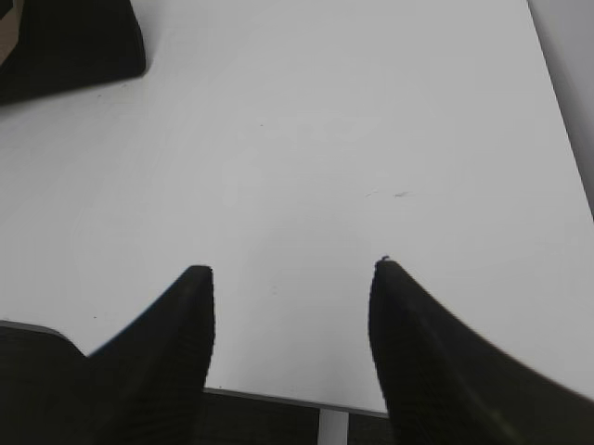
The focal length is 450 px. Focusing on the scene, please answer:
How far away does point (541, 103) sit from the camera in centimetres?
48.2

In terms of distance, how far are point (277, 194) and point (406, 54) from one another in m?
0.237

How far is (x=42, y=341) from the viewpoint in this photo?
11.75 inches

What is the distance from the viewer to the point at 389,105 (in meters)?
0.454

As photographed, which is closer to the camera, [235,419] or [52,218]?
[235,419]

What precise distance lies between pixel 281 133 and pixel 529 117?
257mm

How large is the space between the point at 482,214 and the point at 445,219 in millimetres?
35

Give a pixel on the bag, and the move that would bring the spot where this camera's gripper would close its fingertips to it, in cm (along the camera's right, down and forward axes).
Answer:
(74, 46), offset (-18.7, -15.9, 26.4)

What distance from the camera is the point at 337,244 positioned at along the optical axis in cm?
36.3

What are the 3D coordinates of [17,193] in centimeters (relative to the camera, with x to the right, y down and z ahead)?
(-21.7, -1.0, 35.4)

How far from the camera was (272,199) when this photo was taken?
1.242 ft

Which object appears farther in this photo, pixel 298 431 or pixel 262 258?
pixel 262 258

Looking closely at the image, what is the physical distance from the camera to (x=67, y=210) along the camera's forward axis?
352 mm

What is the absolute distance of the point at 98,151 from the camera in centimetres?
38.4

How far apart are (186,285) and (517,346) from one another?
0.308m

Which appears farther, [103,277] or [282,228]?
[282,228]

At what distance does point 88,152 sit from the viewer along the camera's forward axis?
38.3cm

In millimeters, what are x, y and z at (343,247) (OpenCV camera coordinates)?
(36, 34, 362)
